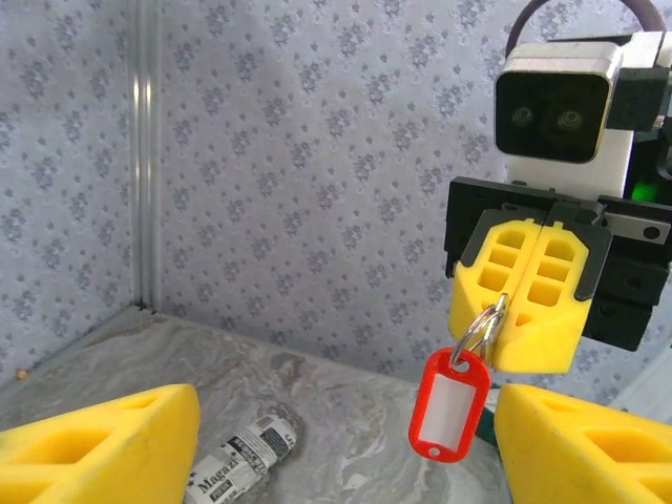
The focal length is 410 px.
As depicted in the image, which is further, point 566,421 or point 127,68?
point 127,68

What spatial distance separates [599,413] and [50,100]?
28.90 inches

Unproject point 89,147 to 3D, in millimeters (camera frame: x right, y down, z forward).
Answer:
(-414, -173, 672)

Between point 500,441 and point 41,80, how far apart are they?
71.2 cm

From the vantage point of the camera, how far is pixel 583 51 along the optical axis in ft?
0.512

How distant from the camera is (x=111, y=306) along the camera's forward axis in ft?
2.680

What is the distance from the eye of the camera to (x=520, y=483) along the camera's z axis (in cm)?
8.2

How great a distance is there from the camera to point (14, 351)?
24.44 inches

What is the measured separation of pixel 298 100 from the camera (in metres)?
0.704

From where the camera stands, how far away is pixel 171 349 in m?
0.734

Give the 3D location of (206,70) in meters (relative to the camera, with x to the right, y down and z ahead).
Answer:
(-0.237, -0.320, 0.720)

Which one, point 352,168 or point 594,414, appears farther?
point 352,168

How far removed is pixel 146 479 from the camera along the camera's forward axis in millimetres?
71

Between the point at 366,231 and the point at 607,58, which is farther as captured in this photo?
the point at 366,231

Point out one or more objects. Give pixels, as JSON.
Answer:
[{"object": "ring", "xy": [481, 328]}]

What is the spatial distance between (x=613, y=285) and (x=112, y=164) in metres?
0.782

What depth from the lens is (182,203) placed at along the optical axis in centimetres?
81.6

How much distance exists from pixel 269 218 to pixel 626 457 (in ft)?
2.455
